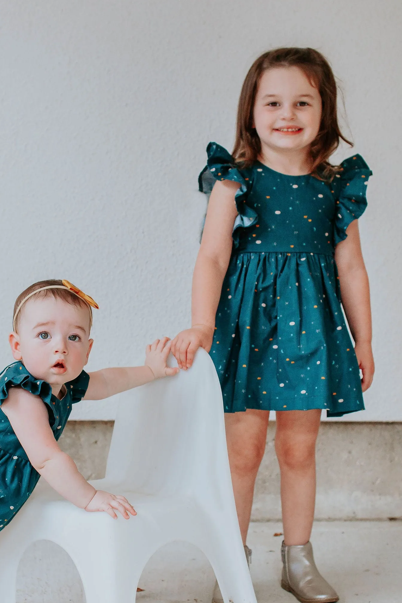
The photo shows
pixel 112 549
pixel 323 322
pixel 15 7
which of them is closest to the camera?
pixel 112 549

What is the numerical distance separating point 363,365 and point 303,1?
94 centimetres

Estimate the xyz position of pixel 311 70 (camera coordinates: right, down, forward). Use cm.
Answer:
(21, -44, 150)

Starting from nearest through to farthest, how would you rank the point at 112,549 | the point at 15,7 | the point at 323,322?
1. the point at 112,549
2. the point at 323,322
3. the point at 15,7

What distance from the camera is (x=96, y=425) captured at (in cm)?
205

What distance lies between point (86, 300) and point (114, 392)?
0.19 m

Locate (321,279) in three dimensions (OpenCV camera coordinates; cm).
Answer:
(24, -4, 153)

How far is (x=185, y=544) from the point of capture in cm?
187

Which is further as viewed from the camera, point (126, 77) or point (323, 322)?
point (126, 77)

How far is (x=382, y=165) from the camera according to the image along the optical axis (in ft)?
6.55

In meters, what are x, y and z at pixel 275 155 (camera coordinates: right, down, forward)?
(0.15, -0.29, 1.54)

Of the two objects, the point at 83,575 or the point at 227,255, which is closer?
the point at 83,575

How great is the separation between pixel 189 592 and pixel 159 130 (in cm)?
111

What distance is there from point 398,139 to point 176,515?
3.91 feet

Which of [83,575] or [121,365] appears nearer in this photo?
[83,575]

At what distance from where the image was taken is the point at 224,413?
4.97 feet

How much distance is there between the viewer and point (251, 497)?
1.57 meters

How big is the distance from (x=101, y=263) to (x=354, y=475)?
889mm

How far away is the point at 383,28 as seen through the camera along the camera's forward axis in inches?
77.7

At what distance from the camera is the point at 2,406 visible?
1.22 meters

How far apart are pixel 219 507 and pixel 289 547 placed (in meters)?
0.35

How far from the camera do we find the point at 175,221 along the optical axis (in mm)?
1980

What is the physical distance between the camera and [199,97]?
1.96 m
